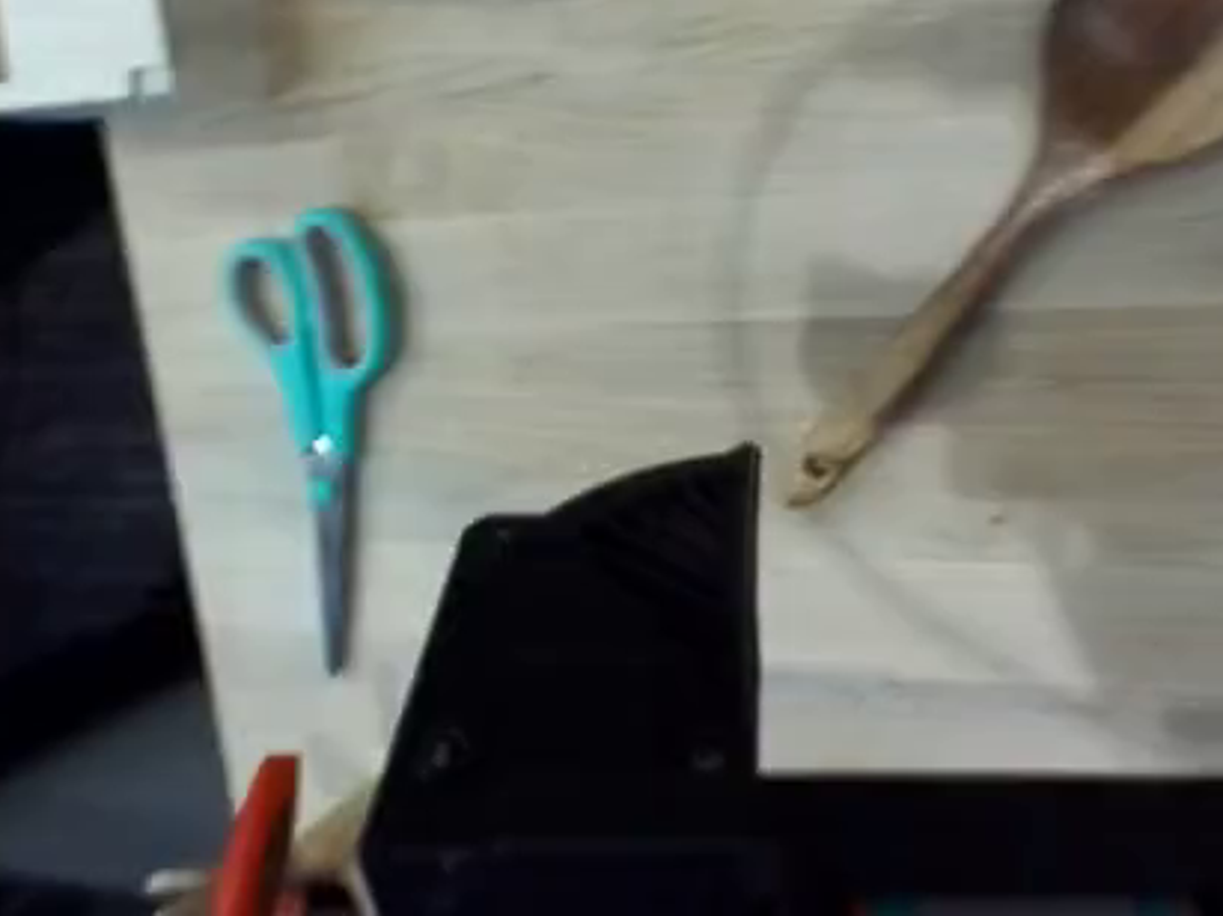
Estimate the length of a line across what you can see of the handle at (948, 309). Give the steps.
Actual size ≈ 15.3 cm
Edge pixels: (788, 491), (1080, 161)
Size in the image = √((1080 − 788)² + (491 − 161)²) = 441 px
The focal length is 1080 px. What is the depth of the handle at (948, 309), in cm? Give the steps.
Distance from the camera = focal length × actual size ÷ size in the image = 1080 × 15.3 ÷ 441 = 37.5 cm
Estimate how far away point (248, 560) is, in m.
0.495
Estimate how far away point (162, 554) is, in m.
1.827
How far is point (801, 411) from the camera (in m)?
0.403
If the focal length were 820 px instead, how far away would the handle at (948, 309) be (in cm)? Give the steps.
Distance from the camera = focal length × actual size ÷ size in the image = 820 × 15.3 ÷ 441 = 28.4 cm
